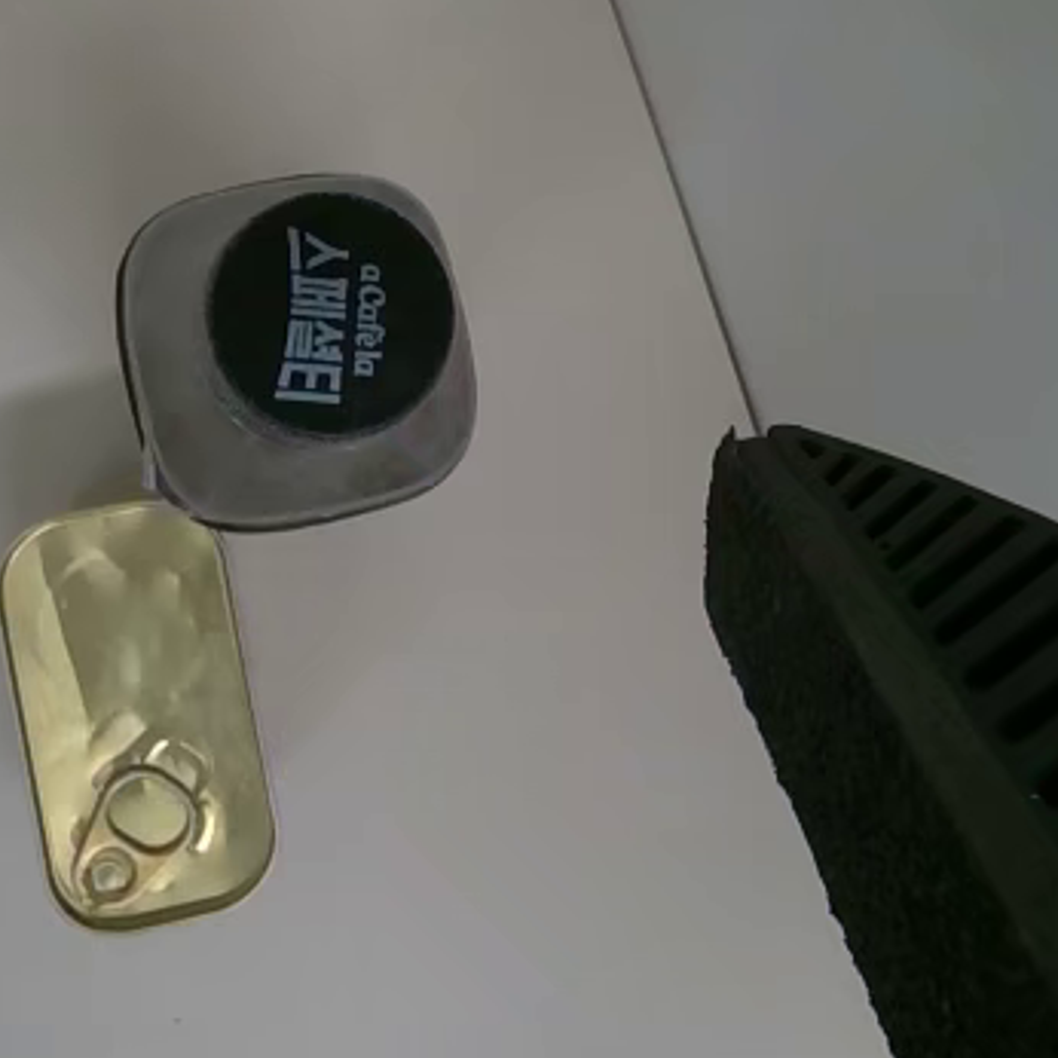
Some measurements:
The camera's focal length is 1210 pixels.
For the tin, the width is 2.1 inches.
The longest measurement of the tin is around 3.9 inches.
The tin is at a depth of 11.4 inches.
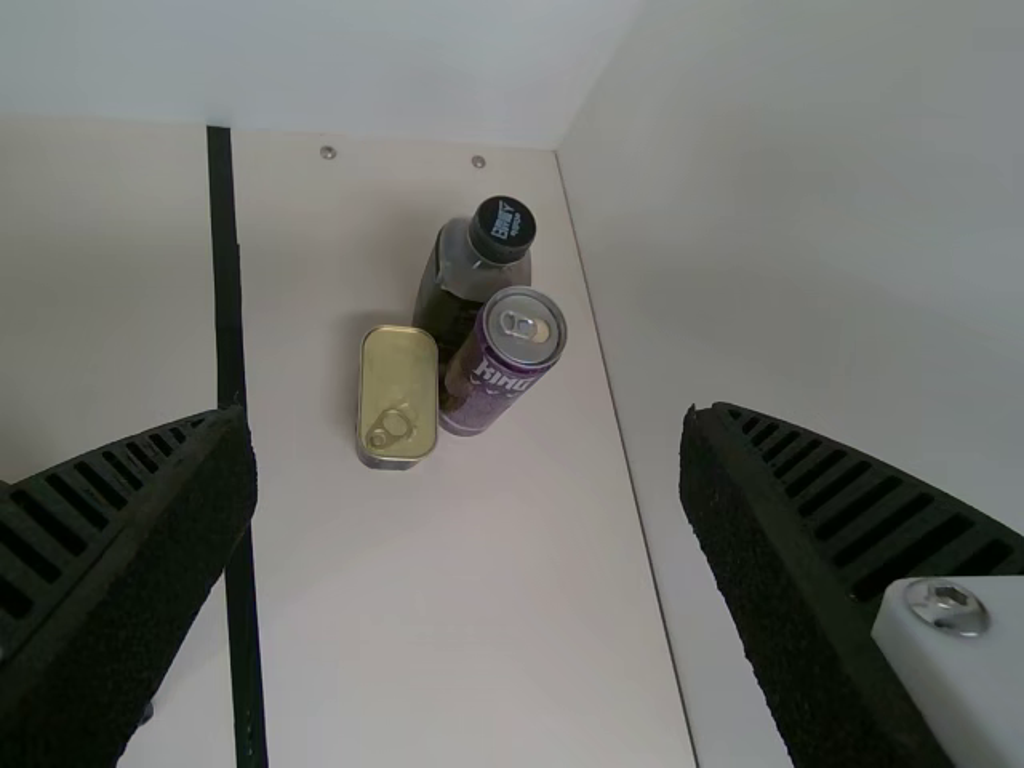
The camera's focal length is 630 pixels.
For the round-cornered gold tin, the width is 2.2 inches.
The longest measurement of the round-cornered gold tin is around 4.1 inches.
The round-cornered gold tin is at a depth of 17.8 inches.
